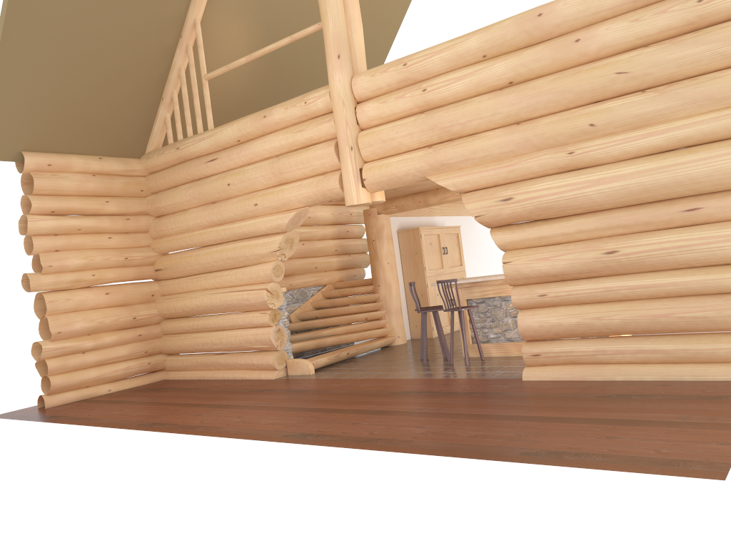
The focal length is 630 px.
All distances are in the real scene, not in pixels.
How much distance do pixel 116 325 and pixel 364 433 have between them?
7.19m

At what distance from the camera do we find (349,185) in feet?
30.4

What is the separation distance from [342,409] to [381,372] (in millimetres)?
2414

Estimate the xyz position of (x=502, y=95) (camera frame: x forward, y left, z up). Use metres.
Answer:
(7.85, -1.70, 2.21)

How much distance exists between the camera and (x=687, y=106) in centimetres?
664

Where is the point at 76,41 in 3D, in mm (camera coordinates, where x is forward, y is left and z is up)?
(10352, 4733, 3800)

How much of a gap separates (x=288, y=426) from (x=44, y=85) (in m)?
7.33

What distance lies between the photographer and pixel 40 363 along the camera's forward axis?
1097 centimetres

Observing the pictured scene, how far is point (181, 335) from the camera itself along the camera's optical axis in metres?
12.2

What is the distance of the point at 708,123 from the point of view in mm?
6540

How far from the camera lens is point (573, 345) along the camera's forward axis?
7556 millimetres

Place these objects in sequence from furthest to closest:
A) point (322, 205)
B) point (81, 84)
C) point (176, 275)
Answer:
point (322, 205) > point (176, 275) > point (81, 84)

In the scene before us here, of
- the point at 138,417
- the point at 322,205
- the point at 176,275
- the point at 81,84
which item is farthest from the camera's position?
the point at 322,205

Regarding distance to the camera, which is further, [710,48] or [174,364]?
[174,364]

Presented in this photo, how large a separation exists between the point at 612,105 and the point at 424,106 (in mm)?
2544

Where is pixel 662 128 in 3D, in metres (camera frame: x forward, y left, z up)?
(6.82, -3.20, 1.57)

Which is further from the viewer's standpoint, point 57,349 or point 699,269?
point 57,349

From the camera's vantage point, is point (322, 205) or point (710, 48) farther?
point (322, 205)

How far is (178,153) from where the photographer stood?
11821mm

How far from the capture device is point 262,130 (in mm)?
10526

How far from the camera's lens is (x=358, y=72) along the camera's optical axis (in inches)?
377

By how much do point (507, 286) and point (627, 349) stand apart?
2.82 metres

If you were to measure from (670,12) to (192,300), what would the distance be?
28.8ft
